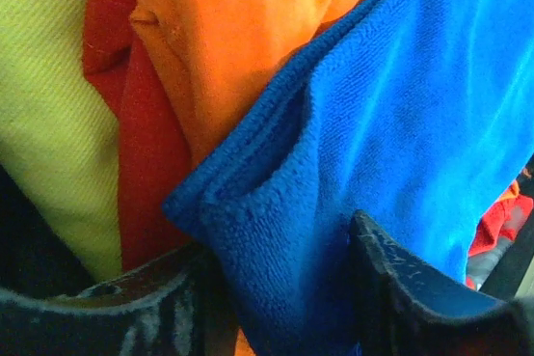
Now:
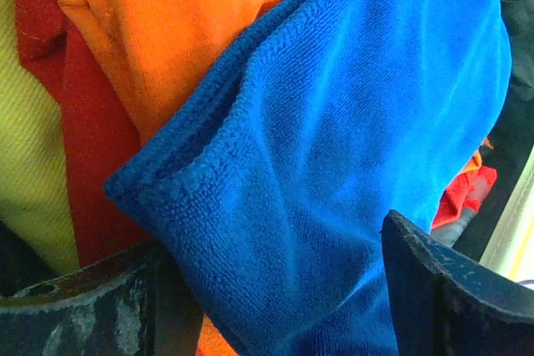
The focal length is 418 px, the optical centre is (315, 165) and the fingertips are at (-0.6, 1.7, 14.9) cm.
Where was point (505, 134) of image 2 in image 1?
out of view
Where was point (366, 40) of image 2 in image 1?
[414, 62]
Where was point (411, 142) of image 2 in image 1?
[452, 167]
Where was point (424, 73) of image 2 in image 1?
[469, 99]
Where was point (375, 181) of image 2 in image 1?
[415, 206]
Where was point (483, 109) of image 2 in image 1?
[523, 137]
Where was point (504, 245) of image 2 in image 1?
out of view
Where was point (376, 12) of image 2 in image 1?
[426, 35]
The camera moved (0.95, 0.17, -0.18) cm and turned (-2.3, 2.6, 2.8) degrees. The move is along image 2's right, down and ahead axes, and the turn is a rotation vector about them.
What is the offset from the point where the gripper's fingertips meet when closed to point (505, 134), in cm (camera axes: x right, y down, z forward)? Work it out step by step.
Match in image 1: out of view, so can't triangulate
Estimated depth ≈ 33.4 cm
Right of the camera ≈ 15.4 cm
Down from the camera ≈ -2.5 cm
Offset = (right, down, depth) − fingertips = (15.4, -2.5, 33.4) − (-0.6, 1.7, 14.9) = (16.0, -4.2, 18.5) cm
Between the fingers? no
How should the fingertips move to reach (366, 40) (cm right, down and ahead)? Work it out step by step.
Match in image 1: (414, 62)
Lens distortion: small
Without the rotation = (414, 62) rotated by (2.3, -2.6, -2.8) degrees = (390, 41)
Parallax in x = 390 − 366 = 24 px
Pixels from centre = 390 − 315 = 75 px
Depth = (focal length × move right − pixels from centre × move ahead) / parallax = (418 × 0.95 − 75 × (-0.18)) / 24 = (397.1 − (-13.5)) / 24 = 410.6 / 24 = 17.1 cm
Right of the camera = (x − centre x) × depth / focal length = (366 − 315) × 17.1 / 418 = 2.1 cm
Down from the camera = (y − centre y) × depth / focal length = (40 − 165) × 17.1 / 418 = -5.1 cm
Offset = (right, down, depth) − fingertips = (2.1, -5.1, 17.1) − (-0.6, 1.7, 14.9) = (2.7, -6.8, 2.2) cm
Between the fingers? no
